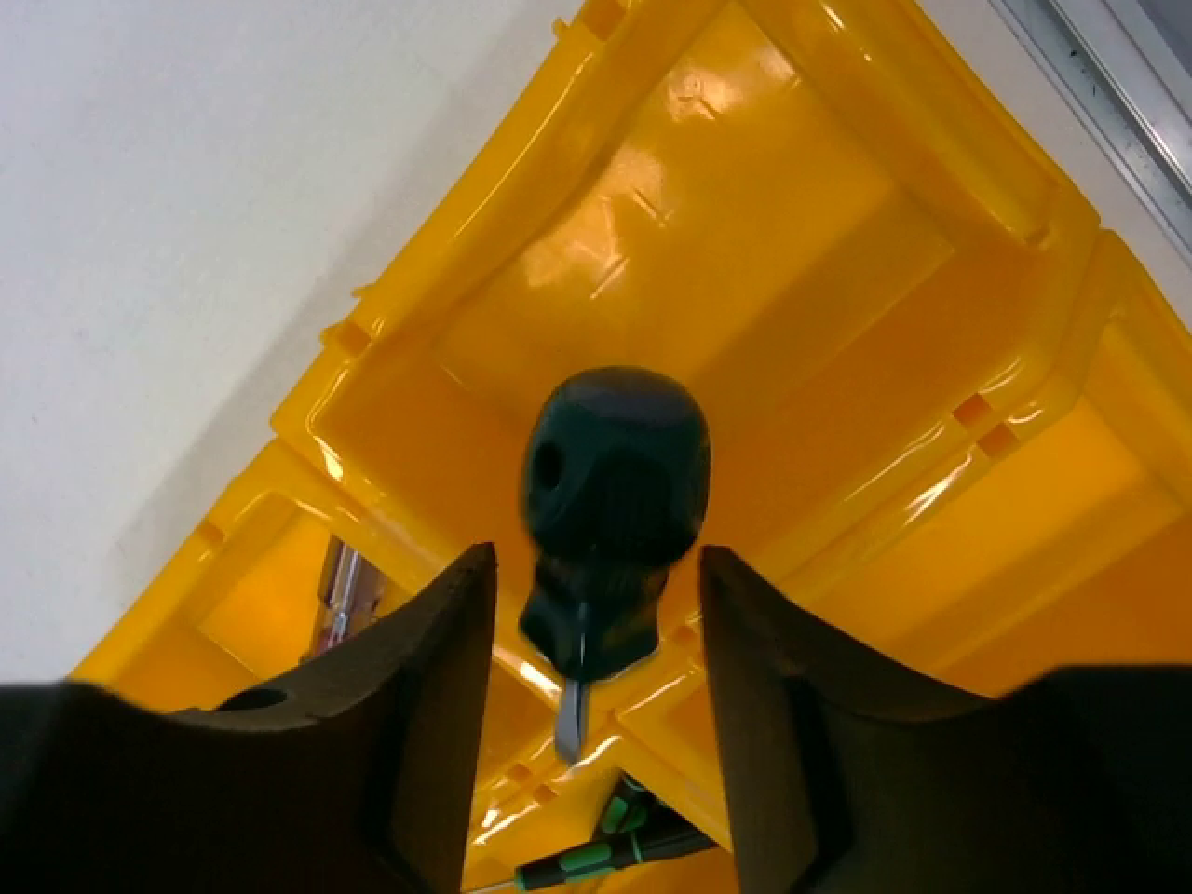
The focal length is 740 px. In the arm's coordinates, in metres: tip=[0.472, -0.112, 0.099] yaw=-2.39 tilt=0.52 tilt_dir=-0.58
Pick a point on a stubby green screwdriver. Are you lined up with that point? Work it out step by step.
Stubby green screwdriver: pixel (615, 475)
Where the gripper would land: (595, 566)
Error right in the picture ~ 0.005 m
Error up in the picture ~ 0.023 m
Picture right, in the arm's axes = (cos(yaw), sin(yaw)) = (cos(-2.39), sin(-2.39)) = (-0.731, -0.683)
Picture up, in the arm's axes = (-sin(yaw), cos(yaw)) = (0.683, -0.731)
Move = error right * picture right + error up * picture up = 0.005 * (-0.731, -0.683) + 0.023 * (0.683, -0.731) = (0.012, -0.020) m
Target = tip + move = (0.472, -0.112) + (0.012, -0.020) = (0.484, -0.132) m
Distance to move = sqrt(0.012**2 + (-0.020)**2) = 0.023 m
Lined up (within 0.02 m)? 0.023 >= 0.02, so no
